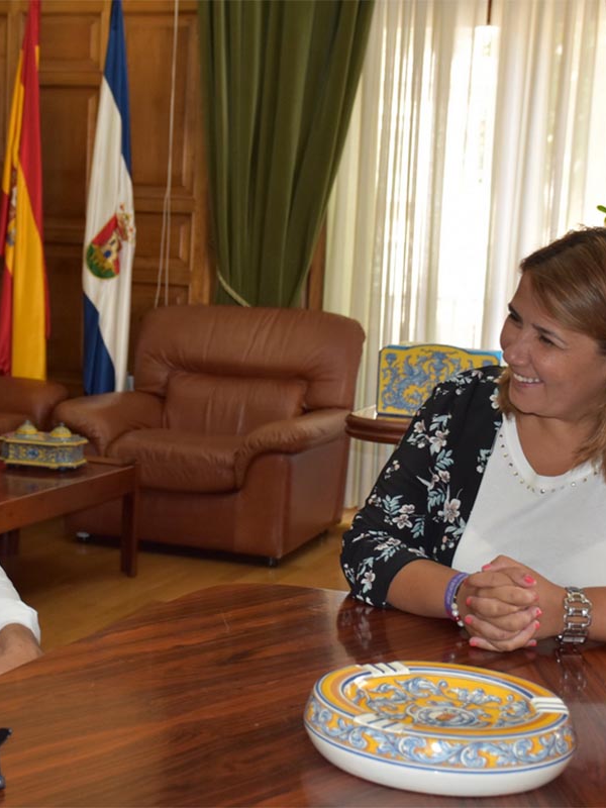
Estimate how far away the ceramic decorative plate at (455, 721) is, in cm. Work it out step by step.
Opposite edges: (302, 717), (574, 741)
Physical size ≈ 25.5 cm
Size in pixels = √((574 − 302)² + (741 − 717)²) = 273 px
Focal length ≈ 1210 px
Distance from the camera = focal length × physical size ÷ size in pixels = 1210 × 25.5 ÷ 273 = 113.0 cm
